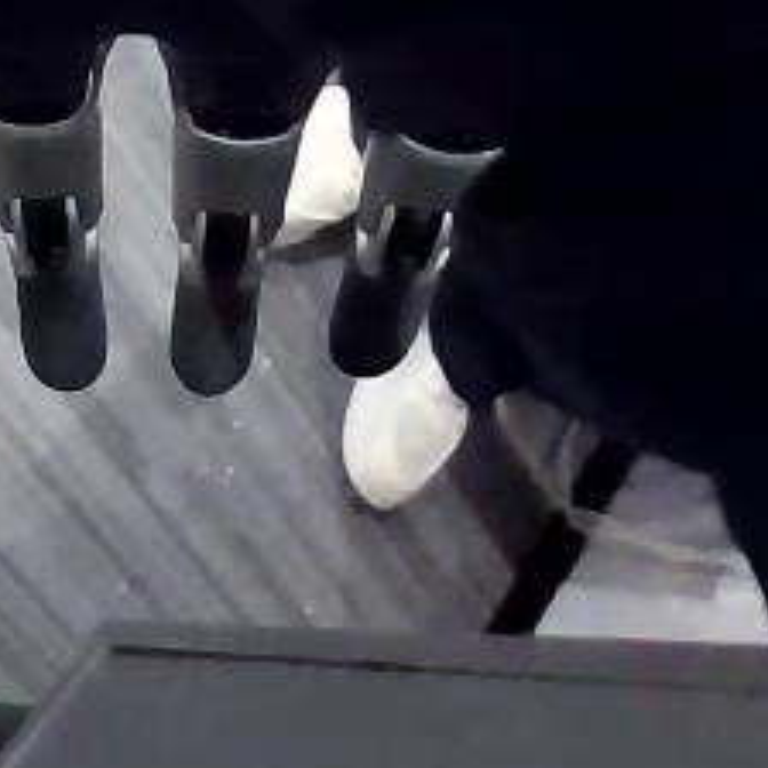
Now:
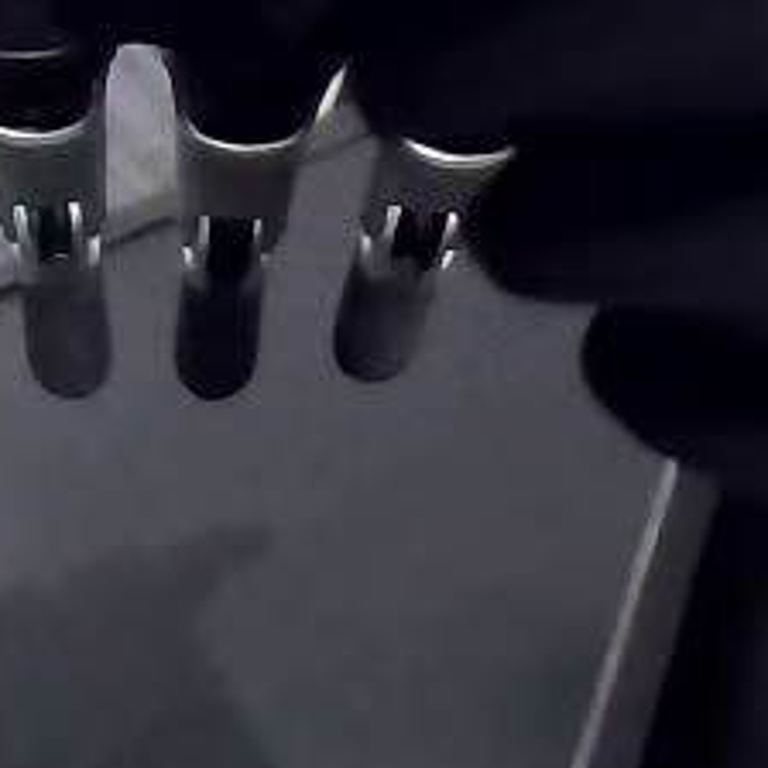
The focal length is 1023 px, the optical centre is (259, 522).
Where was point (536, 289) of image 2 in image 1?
on the gripper
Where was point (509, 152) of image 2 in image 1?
on the gripper
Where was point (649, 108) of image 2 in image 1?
on the gripper
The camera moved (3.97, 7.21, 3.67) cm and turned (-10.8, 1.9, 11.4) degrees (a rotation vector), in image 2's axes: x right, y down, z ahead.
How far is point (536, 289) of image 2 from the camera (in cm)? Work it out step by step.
Match in image 1: it moves with the camera, so can't triangulate
Depth by eye ~ 7.5 cm
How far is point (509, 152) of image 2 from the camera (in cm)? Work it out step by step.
Match in image 1: it moves with the camera, so can't triangulate
Depth by eye ~ 7.1 cm
